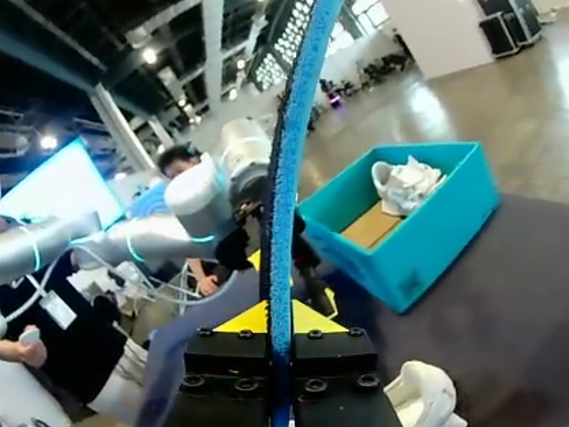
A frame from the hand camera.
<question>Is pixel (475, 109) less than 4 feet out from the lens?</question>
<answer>no</answer>
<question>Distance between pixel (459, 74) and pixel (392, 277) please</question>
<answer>Just about 18.8 feet.</answer>
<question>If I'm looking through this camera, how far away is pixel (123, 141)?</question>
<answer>About 18.5 feet from the camera.</answer>
